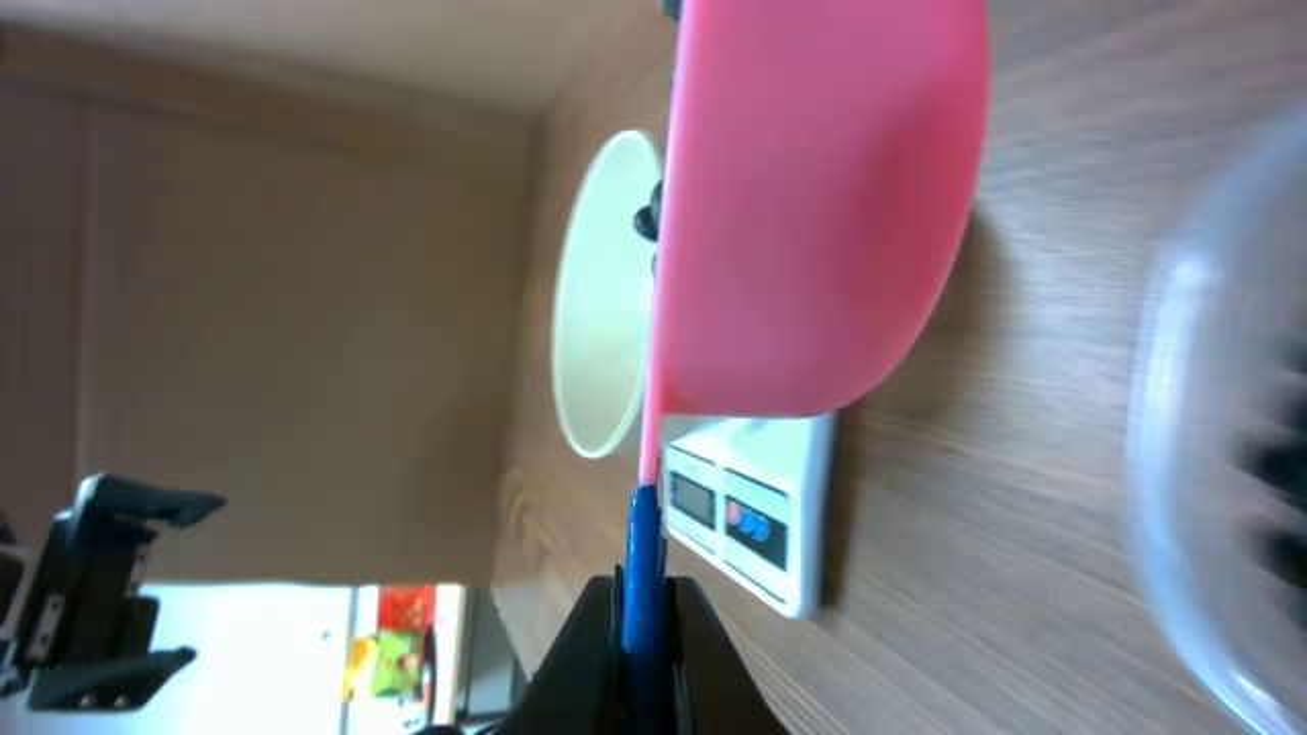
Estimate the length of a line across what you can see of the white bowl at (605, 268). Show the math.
Physical size ≈ 16.7 cm
Edges: (591, 456), (615, 135)
Apparent size = √((615 - 591)² + (456 - 135)²) = 322 px
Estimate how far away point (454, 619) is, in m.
2.38
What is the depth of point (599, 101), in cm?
74.1
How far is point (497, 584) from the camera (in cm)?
107.6
